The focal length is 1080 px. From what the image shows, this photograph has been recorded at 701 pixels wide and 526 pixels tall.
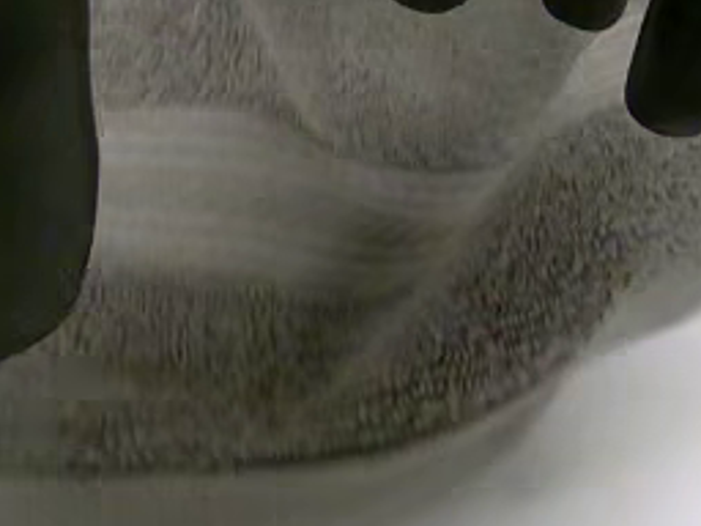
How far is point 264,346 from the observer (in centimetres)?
20.4

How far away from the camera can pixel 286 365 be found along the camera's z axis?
20.4cm

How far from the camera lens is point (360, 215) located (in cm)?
22.8

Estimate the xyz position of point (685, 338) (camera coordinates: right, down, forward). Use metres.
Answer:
(0.081, 0.018, 0.254)

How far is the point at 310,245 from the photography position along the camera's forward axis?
219 mm

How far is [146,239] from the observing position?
20.7cm

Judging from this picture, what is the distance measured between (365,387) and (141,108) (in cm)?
7.4

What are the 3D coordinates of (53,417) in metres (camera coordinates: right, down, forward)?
(-0.049, 0.026, 0.184)

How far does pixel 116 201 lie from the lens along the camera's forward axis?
0.21 meters

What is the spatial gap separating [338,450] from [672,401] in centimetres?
8.6

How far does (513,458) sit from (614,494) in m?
0.02

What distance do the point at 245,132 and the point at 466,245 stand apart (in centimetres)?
5.3

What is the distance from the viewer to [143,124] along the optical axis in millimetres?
223

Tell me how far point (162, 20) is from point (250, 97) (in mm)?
25

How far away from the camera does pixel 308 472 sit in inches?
7.74

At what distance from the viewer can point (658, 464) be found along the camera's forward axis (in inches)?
9.04

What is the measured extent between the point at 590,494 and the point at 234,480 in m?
0.07

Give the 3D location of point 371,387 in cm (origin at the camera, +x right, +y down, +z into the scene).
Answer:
(0.4, 2.4, 20.7)
